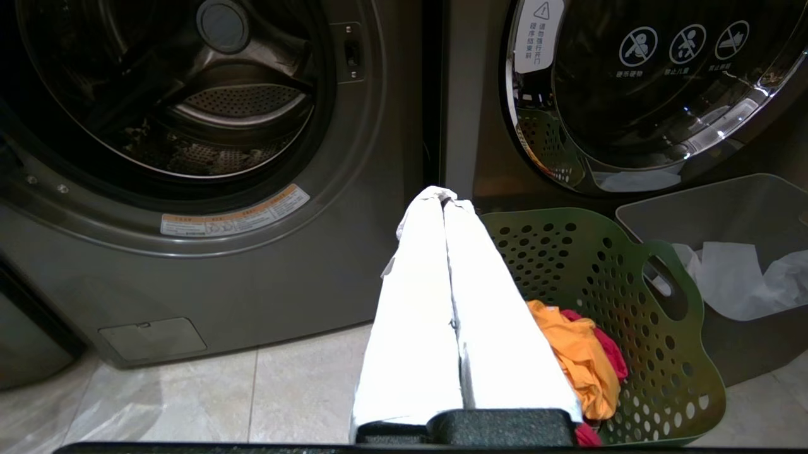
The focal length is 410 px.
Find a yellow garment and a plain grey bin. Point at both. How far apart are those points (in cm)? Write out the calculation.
Yellow garment: at (579, 352), depth ~ 62.8 cm
Plain grey bin: at (747, 210), depth ~ 82.0 cm
Gap in the image plane ~ 48.2 cm
Depth gap = 82.0 - 62.8 = 19.2 cm
Distance = sqrt(gap in the image plane**2 + depth gap**2) = sqrt(48.2**2 + 19.2**2) = 51.9 cm
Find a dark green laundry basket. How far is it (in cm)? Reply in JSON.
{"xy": [573, 259], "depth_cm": 76.3}
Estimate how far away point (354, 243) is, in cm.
74.3
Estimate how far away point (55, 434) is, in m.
0.751
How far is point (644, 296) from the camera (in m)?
0.608
